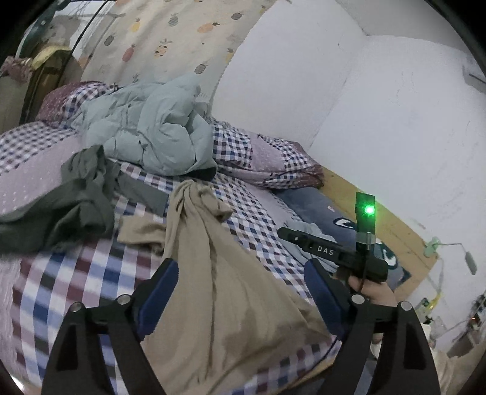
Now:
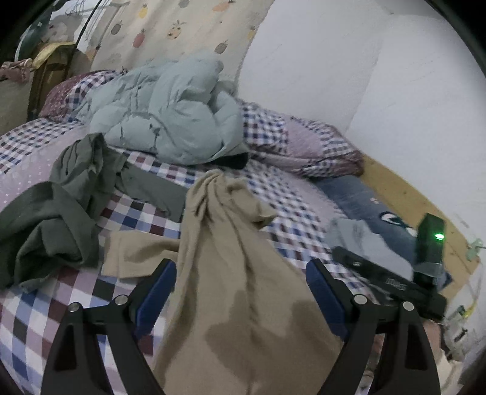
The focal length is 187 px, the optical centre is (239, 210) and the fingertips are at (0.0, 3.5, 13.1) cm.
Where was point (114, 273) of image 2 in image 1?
[126, 239]
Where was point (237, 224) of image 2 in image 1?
[204, 218]
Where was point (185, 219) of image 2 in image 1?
[169, 213]
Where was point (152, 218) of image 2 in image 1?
[144, 212]
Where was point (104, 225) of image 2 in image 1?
[113, 212]
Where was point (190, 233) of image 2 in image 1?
[173, 222]
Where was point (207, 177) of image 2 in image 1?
[184, 185]
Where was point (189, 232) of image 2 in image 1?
[172, 221]
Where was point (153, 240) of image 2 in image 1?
[150, 222]
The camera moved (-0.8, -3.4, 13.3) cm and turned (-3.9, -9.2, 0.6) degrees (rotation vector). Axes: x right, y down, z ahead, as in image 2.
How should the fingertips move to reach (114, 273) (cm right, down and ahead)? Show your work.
Match in image 1: (126, 239)
Lens distortion: large, but it has little effect on this depth
Corrected for the turn = (126, 239) rotated by (3.9, 9.2, -0.6) degrees = (165, 225)
Disparity in x = 165 - 114 = 51 px
Pixels from centre = 165 - 239 = -74 px
Depth = (focal length · move right - pixels from centre · move ahead) / disparity = (187 · (-0.8) - (-74) · 13.3) / 51 = (-149.6 - (-984.2)) / 51 = 834.6 / 51 = 16.4 cm
Right of the camera ≈ -13.7 cm
Down from the camera ≈ 6.8 cm
From the fingertips = (right, down, depth) - fingertips = (-13.7, 6.8, 16.4) - (0.0, 3.5, 13.1) = (-13.7, 3.3, 3.3) cm
If I closed now, would that point be between the fingertips? no
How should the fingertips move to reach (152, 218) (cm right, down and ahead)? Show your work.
Match in image 1: (144, 212)
Lens distortion: too large to triangulate
Depth by eye ≈ 30.4 cm
Right of the camera ≈ -15.2 cm
Down from the camera ≈ 1.3 cm
From the fingertips = (right, down, depth) - fingertips = (-15.2, 1.3, 30.4) - (0.0, 3.5, 13.1) = (-15.2, -2.2, 17.3) cm
If I closed now, would that point be between the fingertips? no
